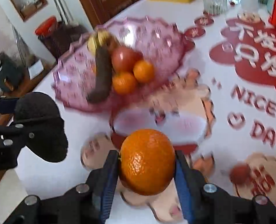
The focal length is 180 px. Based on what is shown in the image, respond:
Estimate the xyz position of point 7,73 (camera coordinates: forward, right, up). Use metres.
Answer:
(1.088, -1.030, 0.300)

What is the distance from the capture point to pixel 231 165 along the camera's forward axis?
22.7 centimetres

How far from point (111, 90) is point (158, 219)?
234mm

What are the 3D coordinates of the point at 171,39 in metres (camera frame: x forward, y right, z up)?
(0.331, 0.066, 0.146)

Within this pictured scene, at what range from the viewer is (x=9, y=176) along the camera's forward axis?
4.330 ft

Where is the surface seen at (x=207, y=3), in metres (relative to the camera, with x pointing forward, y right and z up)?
(0.434, 0.210, 0.330)

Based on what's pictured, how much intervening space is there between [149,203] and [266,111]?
250 mm

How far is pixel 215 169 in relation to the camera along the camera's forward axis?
0.759ft

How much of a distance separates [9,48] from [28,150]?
1.422 metres

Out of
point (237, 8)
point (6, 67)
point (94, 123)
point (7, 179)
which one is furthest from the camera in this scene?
point (7, 179)

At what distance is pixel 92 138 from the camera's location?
12.39 inches

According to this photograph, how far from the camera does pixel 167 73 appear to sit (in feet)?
0.863

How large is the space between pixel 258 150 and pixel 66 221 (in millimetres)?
274

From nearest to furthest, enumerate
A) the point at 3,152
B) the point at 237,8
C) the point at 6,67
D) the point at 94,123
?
the point at 3,152 < the point at 94,123 < the point at 237,8 < the point at 6,67

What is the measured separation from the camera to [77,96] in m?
0.325

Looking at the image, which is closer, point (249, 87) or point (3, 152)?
point (3, 152)

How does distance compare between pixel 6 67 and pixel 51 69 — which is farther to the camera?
pixel 51 69

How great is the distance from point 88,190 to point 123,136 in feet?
0.733

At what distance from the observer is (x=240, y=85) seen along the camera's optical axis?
0.294 metres

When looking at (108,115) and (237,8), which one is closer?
(108,115)

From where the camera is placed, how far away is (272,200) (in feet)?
0.580

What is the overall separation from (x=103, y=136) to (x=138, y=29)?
0.863 feet

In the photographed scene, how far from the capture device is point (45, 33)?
1.117 metres
